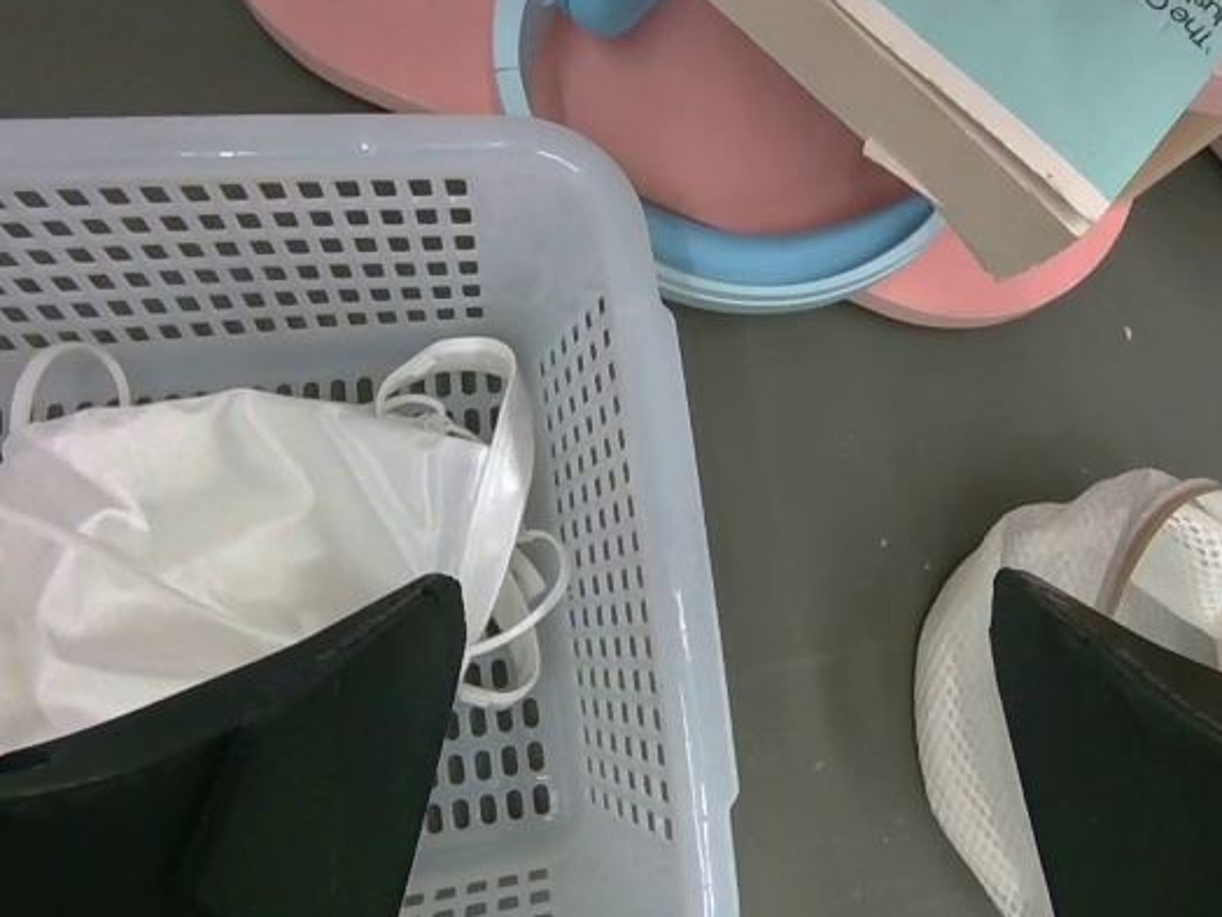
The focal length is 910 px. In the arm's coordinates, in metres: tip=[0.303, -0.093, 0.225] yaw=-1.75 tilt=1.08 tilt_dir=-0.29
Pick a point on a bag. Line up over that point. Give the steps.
Bag: at (1178, 582)
Spot straight below the gripper: (646, 624)
Offset right in the image ≈ 0.197 m
Offset up in the image ≈ 0.017 m
Image right, in the arm's axes = (cos(yaw), sin(yaw)) = (cos(-1.75), sin(-1.75)) = (-0.178, -0.984)
Image up, in the arm's axes = (-sin(yaw), cos(yaw)) = (0.984, -0.178)
Move = offset right × image right + offset up × image up = 0.197 × (-0.178, -0.984) + 0.017 × (0.984, -0.178) = (-0.018, -0.197) m
Goal = tip + move = (0.303, -0.093) + (-0.018, -0.197) = (0.285, -0.290) m
Length of the move = √((-0.018)² + (-0.197)²) = 0.198 m
Lined up before moving (within 0.02 m)? 0.198 ≥ 0.02, so no
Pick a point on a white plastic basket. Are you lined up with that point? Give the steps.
White plastic basket: at (292, 255)
Spot straight below the gripper: (646, 624)
Offset right in the image ≈ -0.113 m
Offset up in the image ≈ 0.117 m
Image right, in the arm's axes = (cos(yaw), sin(yaw)) = (cos(-1.75), sin(-1.75)) = (-0.178, -0.984)
Image up, in the arm's axes = (-sin(yaw), cos(yaw)) = (0.984, -0.178)
Move = offset right × image right + offset up × image up = -0.113 × (-0.178, -0.984) + 0.117 × (0.984, -0.178) = (0.135, 0.090) m
Goal = tip + move = (0.303, -0.093) + (0.135, 0.090) = (0.438, -0.003) m
Length of the move = √(0.135² + 0.090²) = 0.162 m
Lined up (within 0.02 m)? 0.162 ≥ 0.02, so no
